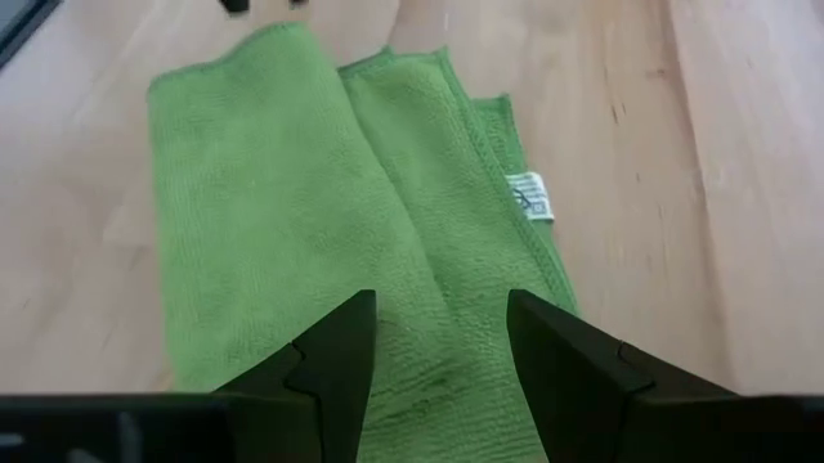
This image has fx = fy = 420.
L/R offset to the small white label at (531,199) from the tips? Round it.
Around 4 cm to the right.
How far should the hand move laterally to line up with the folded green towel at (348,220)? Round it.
Something like 3 cm to the left.
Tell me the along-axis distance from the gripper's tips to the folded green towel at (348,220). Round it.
About 4 cm along the axis.
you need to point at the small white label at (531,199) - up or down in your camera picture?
The answer is up.
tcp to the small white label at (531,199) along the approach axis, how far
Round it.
6 cm from the fingertips.
